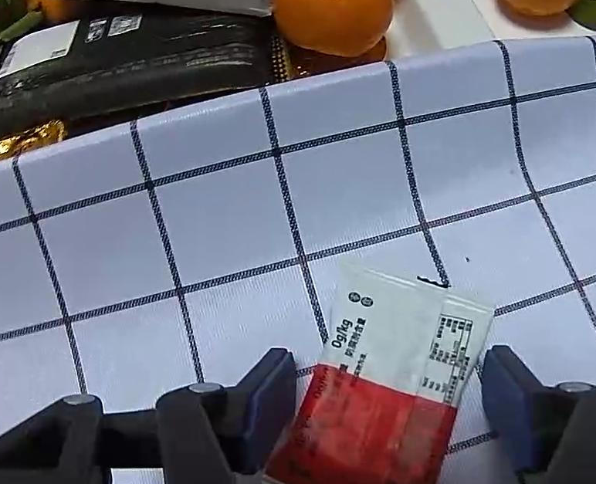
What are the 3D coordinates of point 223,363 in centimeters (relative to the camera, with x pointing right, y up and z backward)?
(-2.3, -3.7, -17.3)

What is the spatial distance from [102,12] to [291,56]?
0.299 ft

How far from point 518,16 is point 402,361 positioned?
16.0 cm

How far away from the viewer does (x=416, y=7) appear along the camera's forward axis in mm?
207

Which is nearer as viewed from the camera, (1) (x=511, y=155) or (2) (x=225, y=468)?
(2) (x=225, y=468)

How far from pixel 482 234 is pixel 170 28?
0.138 m

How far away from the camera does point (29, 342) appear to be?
7.04 inches

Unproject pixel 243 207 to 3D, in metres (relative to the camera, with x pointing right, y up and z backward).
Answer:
(-0.017, 0.011, -0.180)

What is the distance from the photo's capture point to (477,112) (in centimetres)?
18.0

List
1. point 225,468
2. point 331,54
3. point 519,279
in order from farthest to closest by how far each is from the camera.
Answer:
point 331,54 → point 519,279 → point 225,468

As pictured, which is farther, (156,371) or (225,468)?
(156,371)

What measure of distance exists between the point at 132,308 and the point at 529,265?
128 millimetres

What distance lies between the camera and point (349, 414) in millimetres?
155

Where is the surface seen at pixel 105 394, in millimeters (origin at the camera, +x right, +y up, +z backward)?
(-63, -48, -173)

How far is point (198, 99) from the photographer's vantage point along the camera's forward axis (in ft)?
0.638

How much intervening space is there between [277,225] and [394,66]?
0.062 meters

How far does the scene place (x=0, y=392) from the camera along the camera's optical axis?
6.91 inches

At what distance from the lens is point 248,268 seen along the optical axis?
0.182 metres

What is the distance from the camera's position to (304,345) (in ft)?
0.565

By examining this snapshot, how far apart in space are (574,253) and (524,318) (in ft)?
0.096

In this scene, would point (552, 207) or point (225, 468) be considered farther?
point (552, 207)

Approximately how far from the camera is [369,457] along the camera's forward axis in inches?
5.81

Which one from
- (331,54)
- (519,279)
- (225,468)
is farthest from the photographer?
(331,54)
